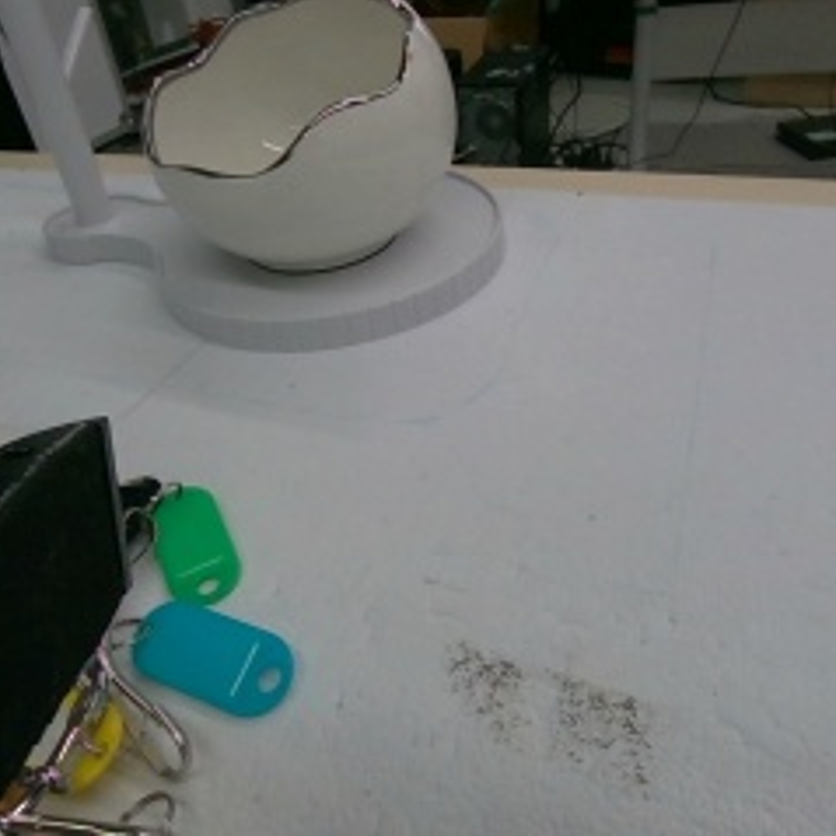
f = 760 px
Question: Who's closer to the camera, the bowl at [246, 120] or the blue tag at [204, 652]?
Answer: The blue tag is closer.

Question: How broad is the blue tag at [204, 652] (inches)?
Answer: 0.8 inches

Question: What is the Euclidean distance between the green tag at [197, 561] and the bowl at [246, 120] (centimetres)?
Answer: That's roughly 23.6 centimetres.

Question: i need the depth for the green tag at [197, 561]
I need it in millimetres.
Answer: Around 220 millimetres.

